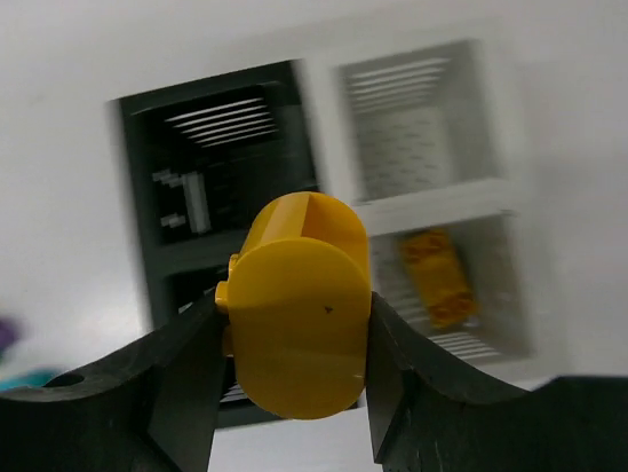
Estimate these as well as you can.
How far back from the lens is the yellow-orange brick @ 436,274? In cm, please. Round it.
About 32 cm
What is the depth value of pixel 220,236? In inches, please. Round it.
About 9 in
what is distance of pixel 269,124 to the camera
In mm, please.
About 309 mm
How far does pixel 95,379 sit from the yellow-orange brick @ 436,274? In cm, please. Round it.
About 27 cm
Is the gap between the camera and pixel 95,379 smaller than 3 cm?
No
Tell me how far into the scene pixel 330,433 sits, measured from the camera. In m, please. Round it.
About 0.36 m
